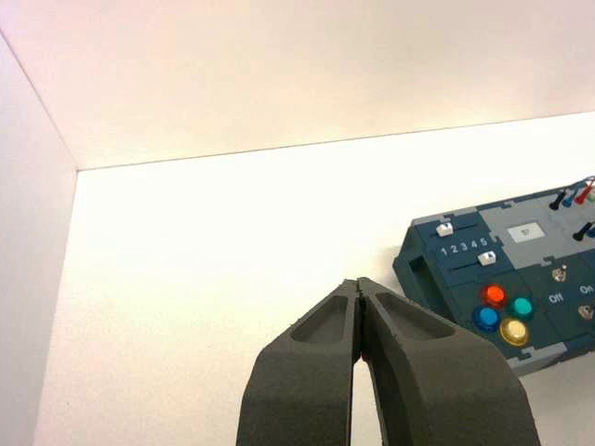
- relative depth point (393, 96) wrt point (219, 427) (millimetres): 235
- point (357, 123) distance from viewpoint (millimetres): 741
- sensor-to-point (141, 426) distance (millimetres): 476
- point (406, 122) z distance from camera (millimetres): 759
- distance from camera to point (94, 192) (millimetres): 691
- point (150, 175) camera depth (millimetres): 716
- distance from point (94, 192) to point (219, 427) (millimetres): 436
